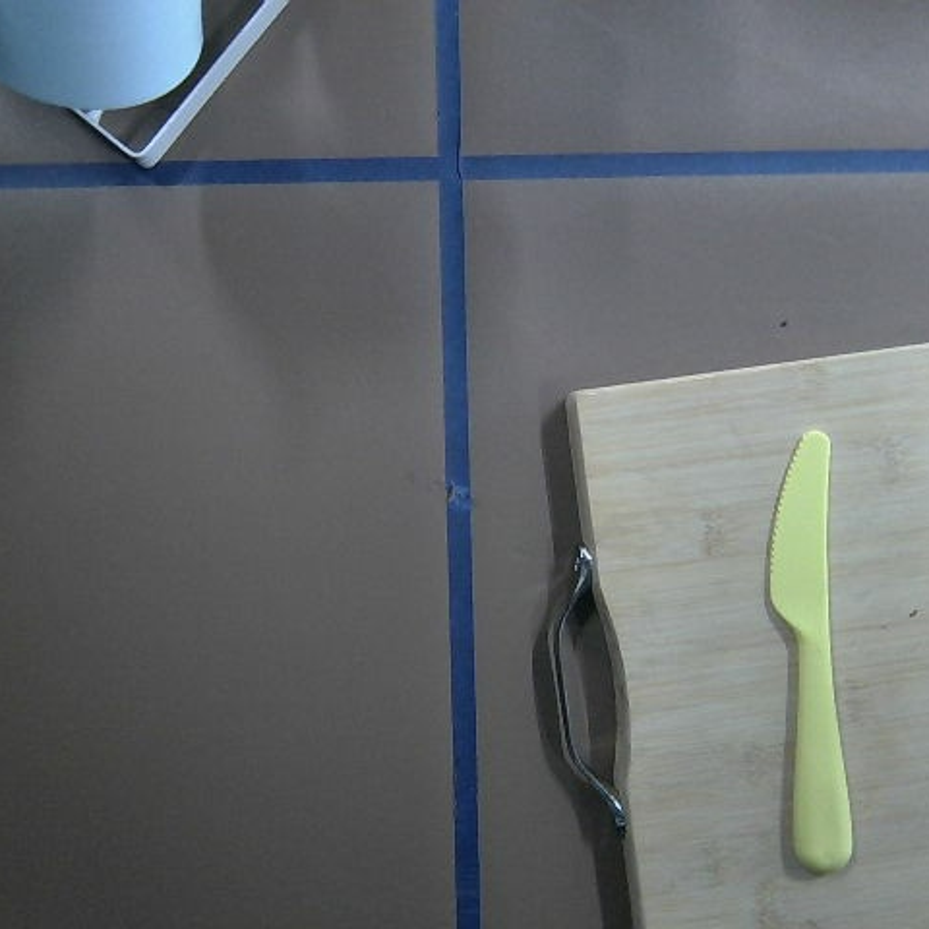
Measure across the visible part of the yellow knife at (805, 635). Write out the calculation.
Real size ≈ 16.7 cm
Edges: (795, 448), (819, 871)
Apparent size = √((819 - 795)² + (871 - 448)²) = 424 px
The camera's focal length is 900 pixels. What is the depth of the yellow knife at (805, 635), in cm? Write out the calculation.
Distance from the camera = focal length · real size / apparent size = 900 · 16.7 / 424 = 35.4 cm
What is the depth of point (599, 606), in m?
0.362
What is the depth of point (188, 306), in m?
0.364
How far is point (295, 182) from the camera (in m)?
0.366
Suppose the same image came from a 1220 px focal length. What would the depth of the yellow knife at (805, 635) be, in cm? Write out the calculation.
Distance from the camera = focal length · real size / apparent size = 1220 · 16.7 / 424 = 48.1 cm
